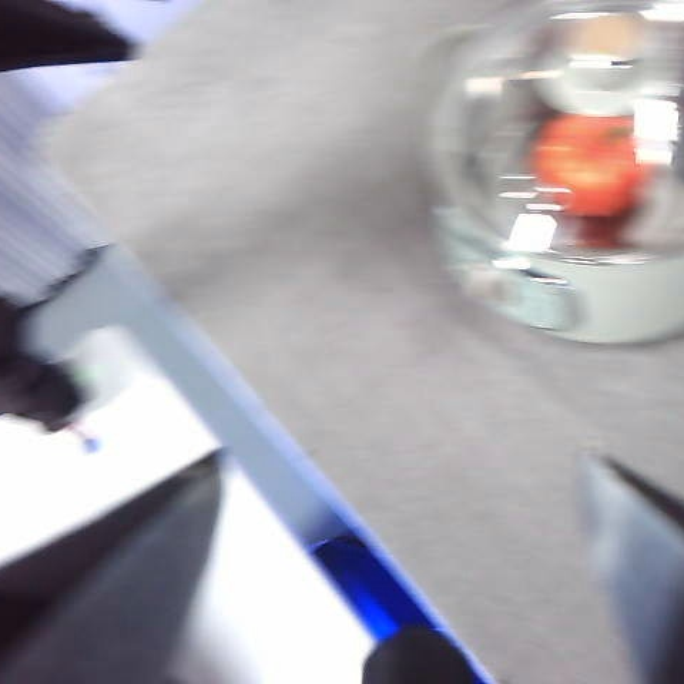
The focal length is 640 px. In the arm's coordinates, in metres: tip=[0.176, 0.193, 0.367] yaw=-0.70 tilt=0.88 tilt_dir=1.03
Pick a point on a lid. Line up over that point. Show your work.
Lid: at (610, 128)
Going straight down, the gripper lands at: (499, 621)
Offset right in the image: about 0.104 m
Offset up in the image: about 0.305 m
Image right, in the arm's axes = (cos(yaw), sin(yaw)) = (cos(-0.70), sin(-0.70)) = (0.765, -0.644)
Image up, in the arm's axes = (-sin(yaw), cos(yaw)) = (0.644, 0.765)
Move = offset right * image right + offset up * image up = 0.104 * (0.765, -0.644) + 0.305 * (0.644, 0.765) = (0.276, 0.166) m
Target = tip + move = (0.176, 0.193) + (0.276, 0.166) = (0.452, 0.359) m
Length of the move = sqrt(0.276^2 + 0.166^2) = 0.322 m
Already lined up (within 0.02 m)? 0.322 >= 0.02, so no
